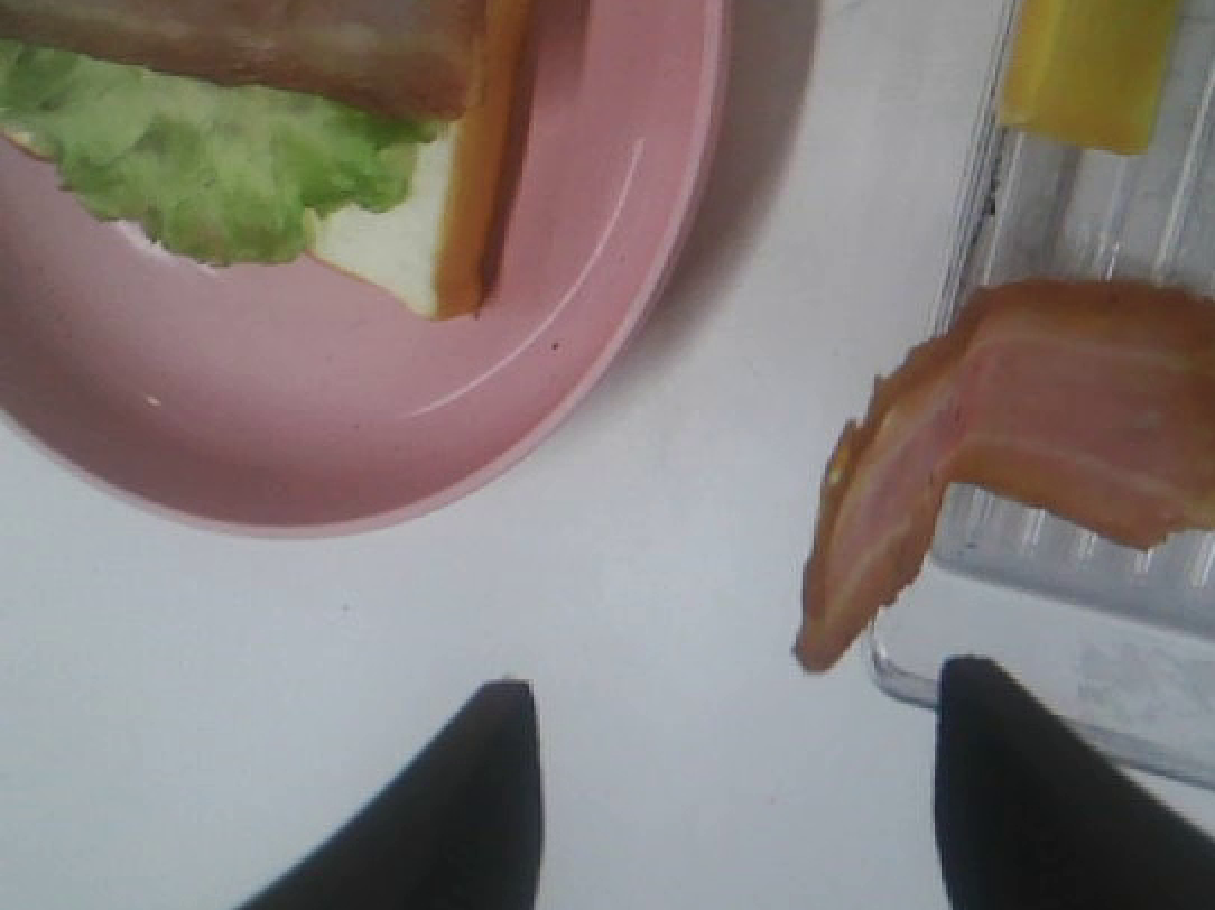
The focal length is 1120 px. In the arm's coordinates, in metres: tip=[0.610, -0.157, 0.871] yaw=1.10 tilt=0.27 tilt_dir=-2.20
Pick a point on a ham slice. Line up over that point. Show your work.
Ham slice: at (366, 34)
Where the gripper would land: (782, 608)
Offset right in the picture ≈ -0.095 m
Offset up in the picture ≈ 0.076 m
Picture right, in the arm's axes = (cos(yaw), sin(yaw)) = (cos(1.10), sin(1.10)) = (0.454, 0.891)
Picture up, in the arm's axes = (-sin(yaw), cos(yaw)) = (-0.891, 0.454)
Move = offset right × picture right + offset up × picture up = -0.095 × (0.454, 0.891) + 0.076 × (-0.891, 0.454) = (-0.111, -0.050) m
New position = tip + move = (0.610, -0.157) + (-0.111, -0.050) = (0.499, -0.207) m
Length of the move = √((-0.111)² + (-0.050)²) = 0.122 m
Lined up to begin with (within 0.02 m)? 0.122 ≥ 0.02, so no
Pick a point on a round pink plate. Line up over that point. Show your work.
Round pink plate: at (236, 397)
Where the gripper would land: (782, 608)
Offset right in the picture ≈ -0.148 m
Offset up in the picture ≈ -0.003 m
Picture right, in the arm's axes = (cos(yaw), sin(yaw)) = (cos(1.10), sin(1.10)) = (0.454, 0.891)
Picture up, in the arm's axes = (-sin(yaw), cos(yaw)) = (-0.891, 0.454)
Move = offset right × picture right + offset up × picture up = -0.148 × (0.454, 0.891) + (-0.003) × (-0.891, 0.454) = (-0.065, -0.133) m
New position = tip + move = (0.610, -0.157) + (-0.065, -0.133) = (0.545, -0.290) m
Length of the move = √((-0.065)² + (-0.133)²) = 0.148 m
Lined up to begin with (within 0.02 m)? 0.148 ≥ 0.02, so no
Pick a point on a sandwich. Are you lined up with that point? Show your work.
Sandwich: at (265, 113)
Where the gripper would land: (782, 608)
Offset right in the picture ≈ -0.122 m
Offset up in the picture ≈ 0.061 m
Picture right, in the arm's axes = (cos(yaw), sin(yaw)) = (cos(1.10), sin(1.10)) = (0.454, 0.891)
Picture up, in the arm's axes = (-sin(yaw), cos(yaw)) = (-0.891, 0.454)
Move = offset right × picture right + offset up × picture up = -0.122 × (0.454, 0.891) + 0.061 × (-0.891, 0.454) = (-0.110, -0.081) m
New position = tip + move = (0.610, -0.157) + (-0.110, -0.081) = (0.500, -0.238) m
Length of the move = √((-0.110)² + (-0.081)²) = 0.137 m
Lined up (within 0.02 m)? 0.137 ≥ 0.02, so no
